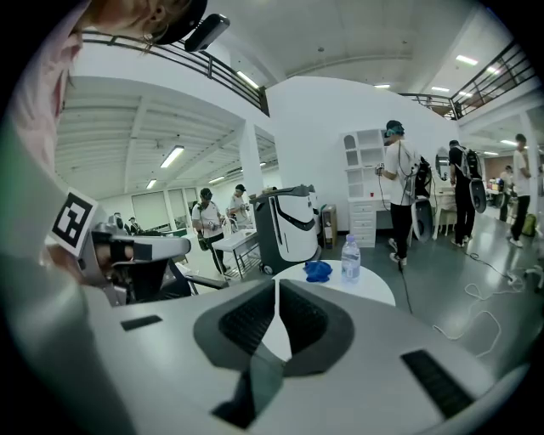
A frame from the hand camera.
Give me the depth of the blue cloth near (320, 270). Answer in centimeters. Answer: 48.1 centimeters
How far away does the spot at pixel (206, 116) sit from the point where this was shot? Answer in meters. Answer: 1.696 meters
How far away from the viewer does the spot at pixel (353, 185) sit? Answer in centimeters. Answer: 190.6 centimeters
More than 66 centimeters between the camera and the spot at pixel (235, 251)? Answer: Yes
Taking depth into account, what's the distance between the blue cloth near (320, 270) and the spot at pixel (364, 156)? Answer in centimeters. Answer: 212.9 centimeters
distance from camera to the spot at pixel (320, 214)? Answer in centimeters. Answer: 213.6 centimeters
